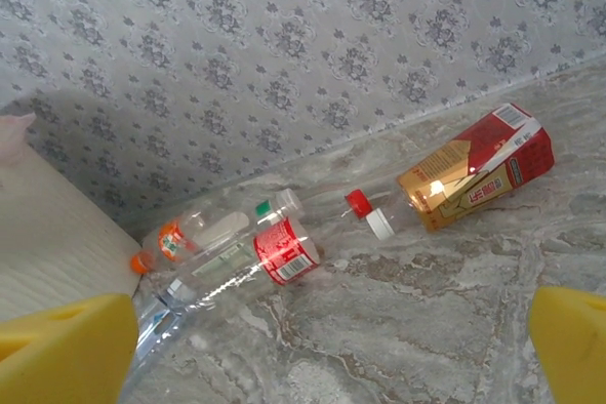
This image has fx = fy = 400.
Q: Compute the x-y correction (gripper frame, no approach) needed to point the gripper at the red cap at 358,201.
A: 3.2 cm right; 14.9 cm down
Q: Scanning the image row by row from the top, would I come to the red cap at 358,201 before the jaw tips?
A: yes
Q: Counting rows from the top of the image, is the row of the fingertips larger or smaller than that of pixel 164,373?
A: smaller
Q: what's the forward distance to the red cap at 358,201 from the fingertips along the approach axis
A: ~29.4 cm
